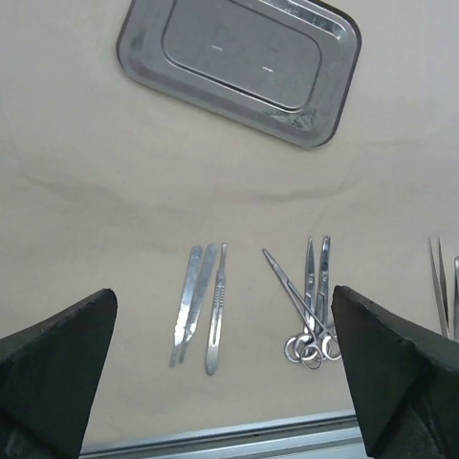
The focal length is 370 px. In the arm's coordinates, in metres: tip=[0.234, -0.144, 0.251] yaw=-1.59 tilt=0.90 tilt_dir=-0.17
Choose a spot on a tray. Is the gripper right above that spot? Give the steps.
Tray: pixel (239, 62)
Spot straight below the gripper: (189, 266)
Error right in the image ≈ 0.050 m
Error up in the image ≈ 0.217 m
Image right, in the arm's axes = (cos(yaw), sin(yaw)) = (cos(-1.59), sin(-1.59)) = (-0.019, -1.000)
Image up, in the arm's axes = (-sin(yaw), cos(yaw)) = (1.000, -0.019)
Move = error right * image right + error up * image up = 0.050 * (-0.019, -1.000) + 0.217 * (1.000, -0.019) = (0.216, -0.054) m
New position = tip + move = (0.234, -0.144) + (0.216, -0.054) = (0.450, -0.198) m
Distance to move = sqrt(0.216^2 + (-0.054)^2) = 0.223 m
Lined up (within 0.02 m)? 0.223 >= 0.02, so no
